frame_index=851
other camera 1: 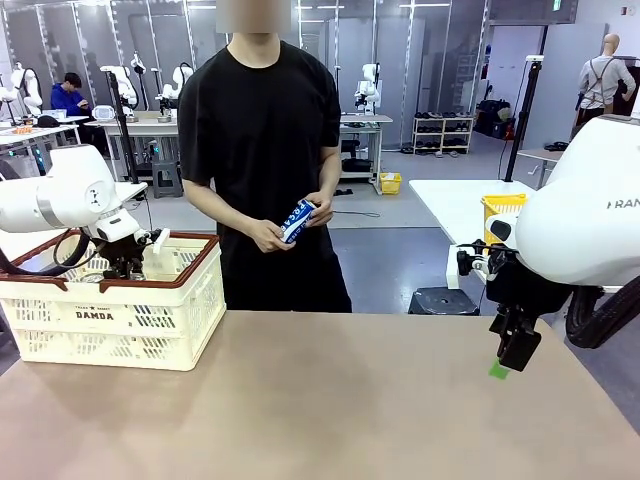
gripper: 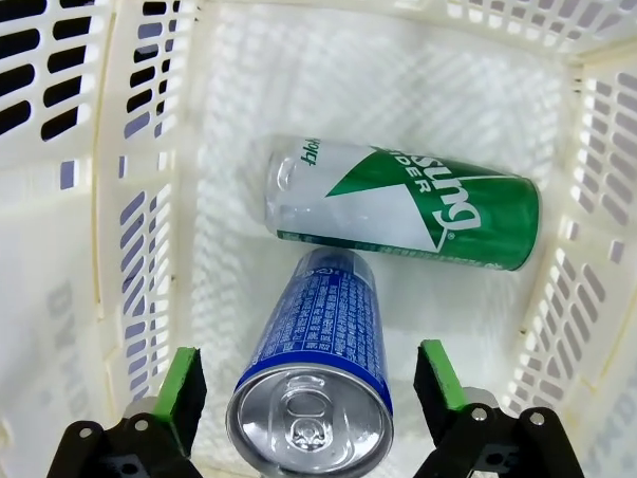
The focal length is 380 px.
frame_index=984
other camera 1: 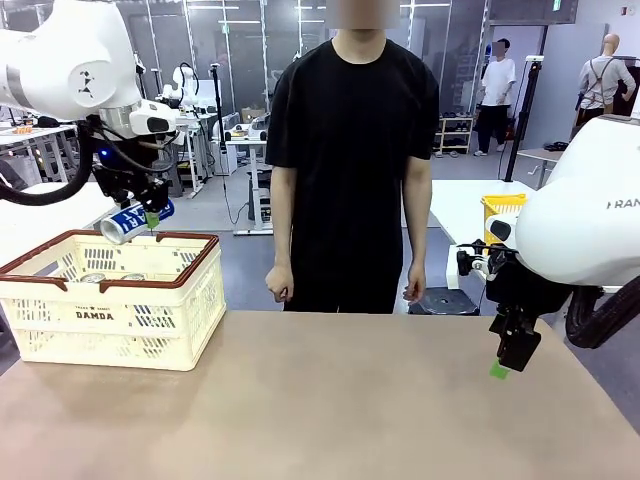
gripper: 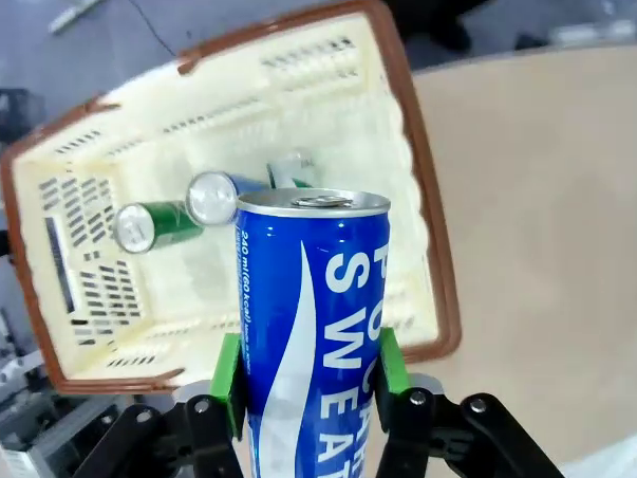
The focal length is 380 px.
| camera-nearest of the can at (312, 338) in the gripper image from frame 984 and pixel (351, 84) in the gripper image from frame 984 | The can at (312, 338) in the gripper image from frame 984. |
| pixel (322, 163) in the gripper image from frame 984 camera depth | 44.6 cm. |
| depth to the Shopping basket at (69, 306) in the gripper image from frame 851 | 12.2 cm. |
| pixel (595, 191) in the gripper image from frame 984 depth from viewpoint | 39.9 cm. |
